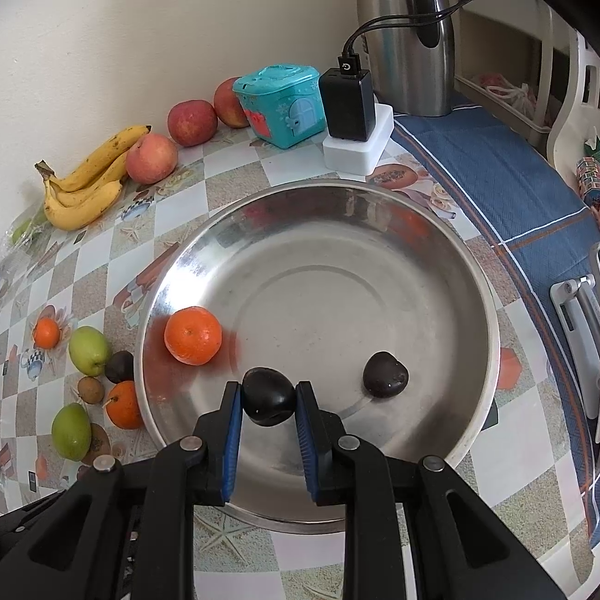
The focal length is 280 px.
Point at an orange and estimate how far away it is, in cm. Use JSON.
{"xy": [193, 334], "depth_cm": 17.8}
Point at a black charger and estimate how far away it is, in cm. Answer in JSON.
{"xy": [347, 92], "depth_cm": 16.9}
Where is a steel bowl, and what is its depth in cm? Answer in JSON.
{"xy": [313, 276], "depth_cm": 20.5}
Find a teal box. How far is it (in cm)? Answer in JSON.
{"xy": [280, 96], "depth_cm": 21.8}
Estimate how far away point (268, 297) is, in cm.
20.9
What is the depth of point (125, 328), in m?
0.241
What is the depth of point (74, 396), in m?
0.230
